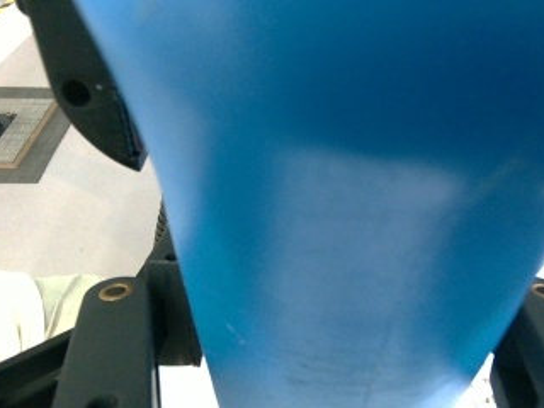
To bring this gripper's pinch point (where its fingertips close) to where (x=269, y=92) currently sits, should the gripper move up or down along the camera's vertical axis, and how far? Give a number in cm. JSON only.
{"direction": "up", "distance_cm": 1.7}

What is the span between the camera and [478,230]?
44 millimetres

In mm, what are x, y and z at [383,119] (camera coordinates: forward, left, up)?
(37, -11, 8)

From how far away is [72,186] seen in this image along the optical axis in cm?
125.3

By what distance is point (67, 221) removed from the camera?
3.786ft

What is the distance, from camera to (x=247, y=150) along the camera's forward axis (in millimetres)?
40

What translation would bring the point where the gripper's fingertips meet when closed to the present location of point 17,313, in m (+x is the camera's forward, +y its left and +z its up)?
(0.239, 0.252, -0.099)

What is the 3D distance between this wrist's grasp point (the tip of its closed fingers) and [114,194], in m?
1.241

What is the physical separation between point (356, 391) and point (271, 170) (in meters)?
0.050

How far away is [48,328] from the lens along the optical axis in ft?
1.206

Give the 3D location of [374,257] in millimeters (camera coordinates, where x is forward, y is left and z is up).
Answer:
(47, -13, -7)

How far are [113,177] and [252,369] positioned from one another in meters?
1.336

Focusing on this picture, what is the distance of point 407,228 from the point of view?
0.044 metres

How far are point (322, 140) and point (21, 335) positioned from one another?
40.9 centimetres

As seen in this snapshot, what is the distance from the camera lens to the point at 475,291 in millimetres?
52

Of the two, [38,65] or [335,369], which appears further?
[38,65]

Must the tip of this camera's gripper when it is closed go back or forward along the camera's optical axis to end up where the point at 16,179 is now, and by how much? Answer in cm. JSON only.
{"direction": "forward", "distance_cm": 115.2}

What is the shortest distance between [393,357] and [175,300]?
4.8cm

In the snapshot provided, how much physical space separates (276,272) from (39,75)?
2.068 metres

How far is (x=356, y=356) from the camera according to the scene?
61mm

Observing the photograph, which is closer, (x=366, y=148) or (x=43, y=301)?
(x=366, y=148)

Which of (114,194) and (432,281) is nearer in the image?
(432,281)

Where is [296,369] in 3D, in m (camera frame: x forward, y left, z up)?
(0.066, -0.004, -0.030)

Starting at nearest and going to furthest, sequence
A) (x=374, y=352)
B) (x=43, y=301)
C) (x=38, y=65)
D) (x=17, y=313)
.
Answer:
(x=374, y=352), (x=17, y=313), (x=43, y=301), (x=38, y=65)

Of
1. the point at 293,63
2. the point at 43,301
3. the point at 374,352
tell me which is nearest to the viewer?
the point at 293,63

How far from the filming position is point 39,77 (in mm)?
1689

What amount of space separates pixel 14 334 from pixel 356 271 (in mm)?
393
